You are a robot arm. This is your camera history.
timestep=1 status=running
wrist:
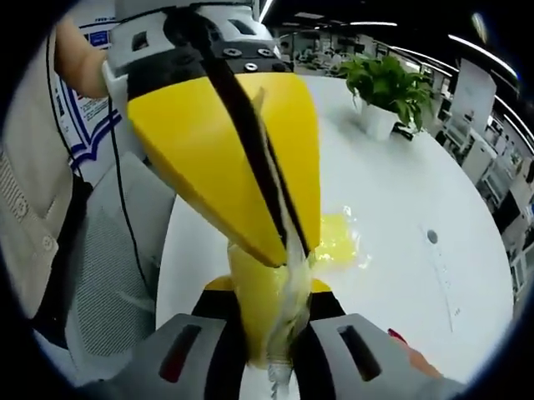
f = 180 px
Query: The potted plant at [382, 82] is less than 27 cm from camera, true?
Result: No
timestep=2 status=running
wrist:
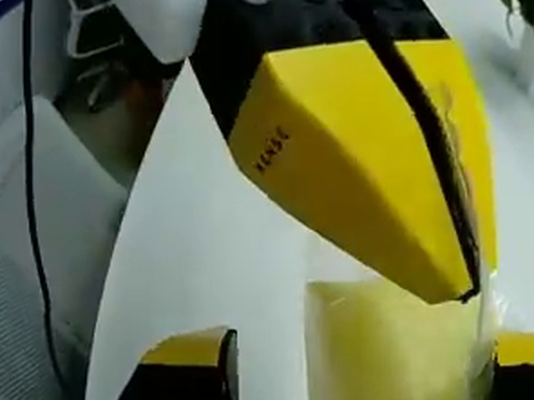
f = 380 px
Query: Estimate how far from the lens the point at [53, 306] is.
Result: 33.0 cm.
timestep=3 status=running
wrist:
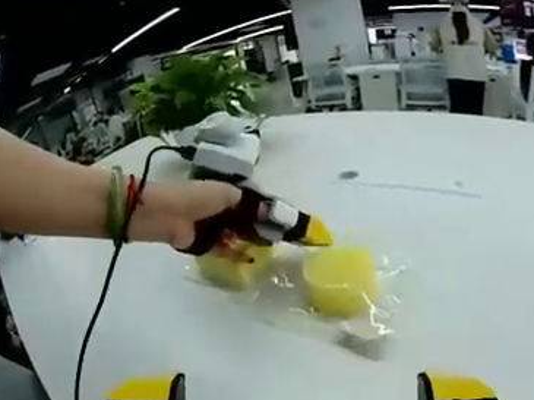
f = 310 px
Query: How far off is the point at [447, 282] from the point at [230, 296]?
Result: Best guess: 25.3 cm.
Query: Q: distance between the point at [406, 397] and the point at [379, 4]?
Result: Around 650.8 cm.
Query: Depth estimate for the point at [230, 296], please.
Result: Approximately 35.9 cm.
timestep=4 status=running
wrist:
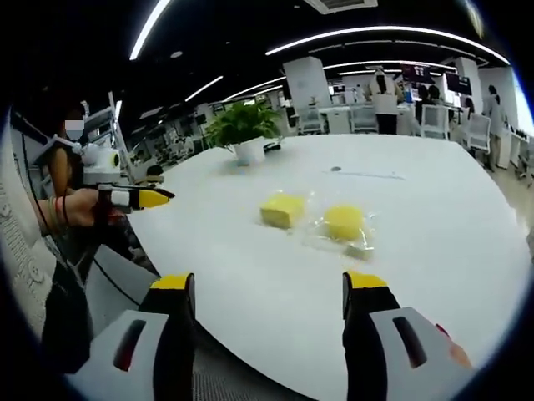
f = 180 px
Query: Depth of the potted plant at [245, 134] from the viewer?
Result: Looks like 79.0 cm.
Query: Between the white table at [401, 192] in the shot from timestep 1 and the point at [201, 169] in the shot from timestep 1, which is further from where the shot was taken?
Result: It's the white table at [401, 192] in the shot from timestep 1.
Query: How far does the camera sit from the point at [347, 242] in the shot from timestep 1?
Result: It's 26.0 cm away.
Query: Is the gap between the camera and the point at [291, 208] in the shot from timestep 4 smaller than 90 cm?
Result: Yes
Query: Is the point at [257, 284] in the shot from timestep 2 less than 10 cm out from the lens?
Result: No
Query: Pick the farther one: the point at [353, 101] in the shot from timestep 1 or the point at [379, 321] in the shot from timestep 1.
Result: The point at [353, 101] in the shot from timestep 1 is the more distant one.
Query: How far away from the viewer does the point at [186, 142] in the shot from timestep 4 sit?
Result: Depth: 525.2 cm.
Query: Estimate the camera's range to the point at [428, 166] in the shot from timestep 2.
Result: It's 5.7 cm away.
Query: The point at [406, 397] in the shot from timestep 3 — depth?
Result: 18.8 cm, roughly.
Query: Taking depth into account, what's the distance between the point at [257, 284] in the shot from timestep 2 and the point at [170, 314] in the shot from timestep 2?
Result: Just about 8.7 cm.
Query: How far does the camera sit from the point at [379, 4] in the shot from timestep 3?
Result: Looks like 488.0 cm.
